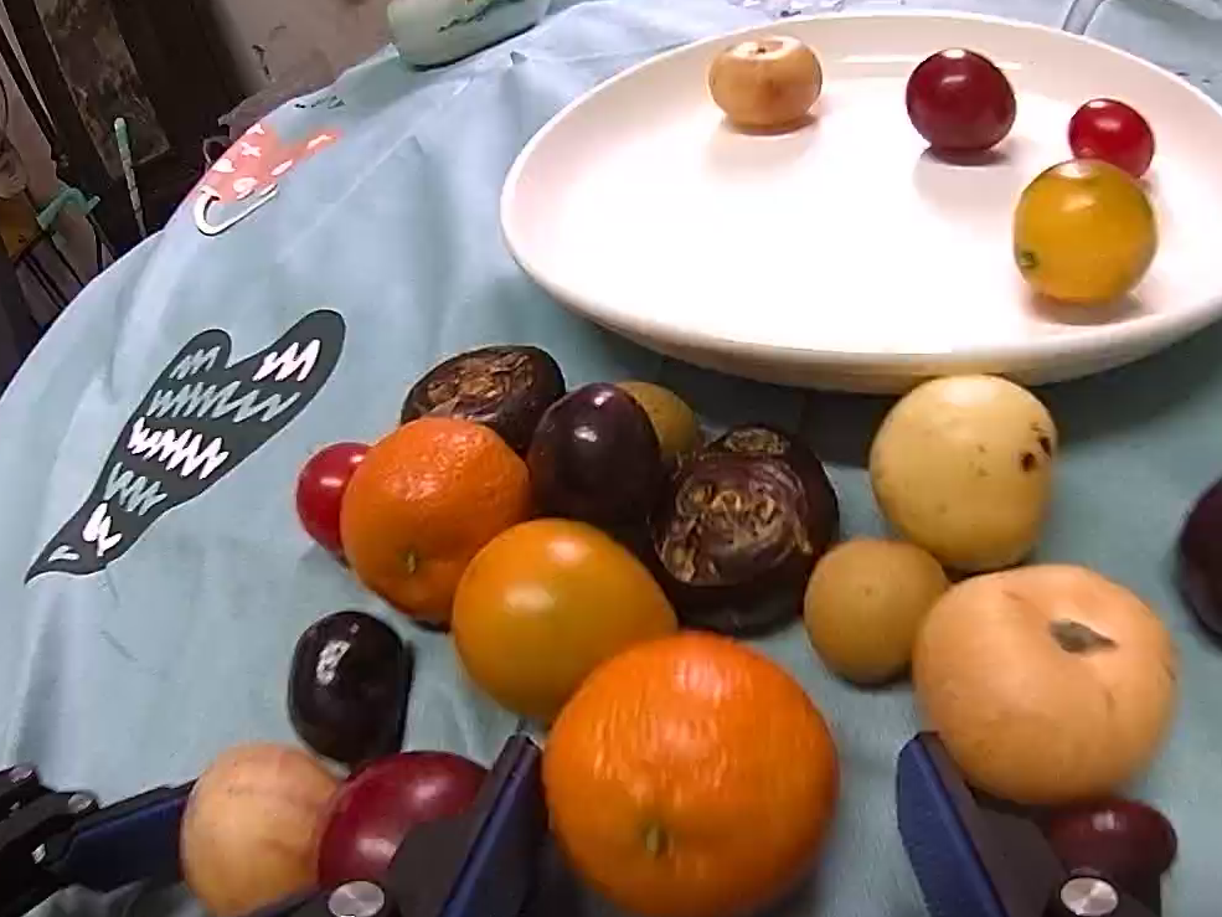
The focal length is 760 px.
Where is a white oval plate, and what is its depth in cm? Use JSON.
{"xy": [826, 253], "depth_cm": 21.6}
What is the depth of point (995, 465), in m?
0.130
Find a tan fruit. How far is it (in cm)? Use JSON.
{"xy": [1046, 674], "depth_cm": 10.8}
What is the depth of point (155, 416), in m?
0.273
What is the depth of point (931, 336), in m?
0.187
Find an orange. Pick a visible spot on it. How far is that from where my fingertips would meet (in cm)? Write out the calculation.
Where the fingertips would meet: at (729, 768), depth ≈ 12.9 cm
Orange: at (687, 768), depth ≈ 10.1 cm
Forward = object depth - fingertip depth = 10.1 - 12.9 = -2.8 cm
Right of the fingertips ≈ -0.6 cm
Down from the fingertips ≈ -0.8 cm
Distance = sqrt(forward^2 + right^2 + down^2) = sqrt((-2.8)^2 + (-0.6)^2 + (-0.8)^2) = 3.0 cm
